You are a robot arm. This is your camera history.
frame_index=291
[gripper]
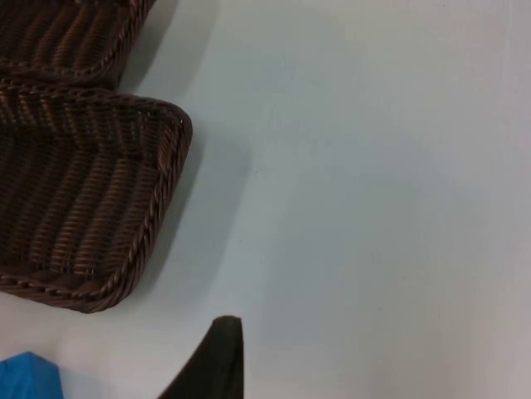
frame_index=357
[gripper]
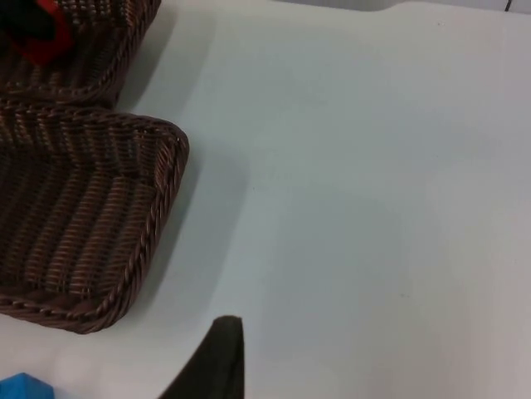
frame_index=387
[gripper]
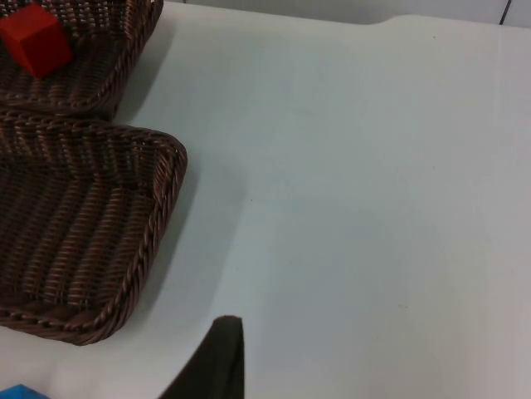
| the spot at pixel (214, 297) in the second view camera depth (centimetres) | 42.7 |
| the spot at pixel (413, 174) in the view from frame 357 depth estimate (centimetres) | 47.8 |
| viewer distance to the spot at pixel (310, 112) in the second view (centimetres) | 52.2 |
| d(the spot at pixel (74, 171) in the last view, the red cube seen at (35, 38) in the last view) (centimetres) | 15.0 |
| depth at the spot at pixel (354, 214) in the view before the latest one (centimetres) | 45.9 |
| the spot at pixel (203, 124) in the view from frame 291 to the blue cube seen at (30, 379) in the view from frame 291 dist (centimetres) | 27.8 |
